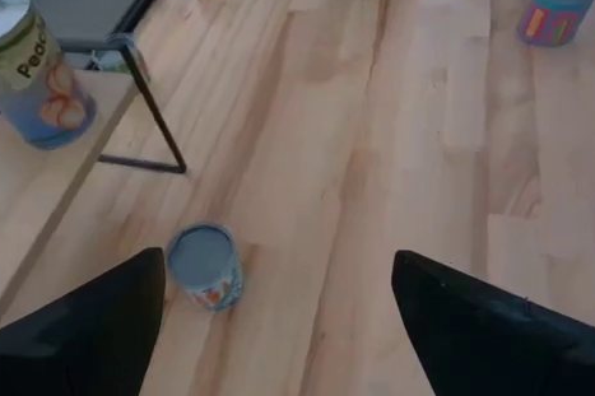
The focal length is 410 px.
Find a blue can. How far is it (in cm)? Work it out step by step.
Location: (204, 266)
Opposite edges: (188, 228), (227, 305)
Size in the image = sqrt((227 - 188)^2 + (305 - 228)^2) = 86 px
Physical size: about 8.0 cm
Distance = focal length * physical size / size in the image = 410 * 8.0 / 86 = 38.1 cm
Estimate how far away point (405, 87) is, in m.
0.503
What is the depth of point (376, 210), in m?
0.418
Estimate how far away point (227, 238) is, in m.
0.370
